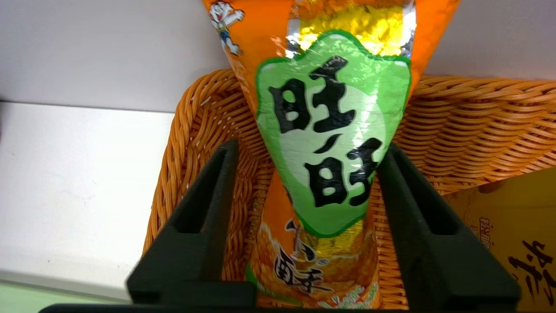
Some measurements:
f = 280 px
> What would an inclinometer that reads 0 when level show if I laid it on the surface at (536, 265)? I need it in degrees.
88 deg
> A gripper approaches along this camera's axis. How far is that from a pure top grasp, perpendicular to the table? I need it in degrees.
19 deg
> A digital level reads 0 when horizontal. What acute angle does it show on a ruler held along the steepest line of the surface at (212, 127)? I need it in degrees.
68 deg
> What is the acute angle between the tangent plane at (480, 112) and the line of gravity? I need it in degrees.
17 deg
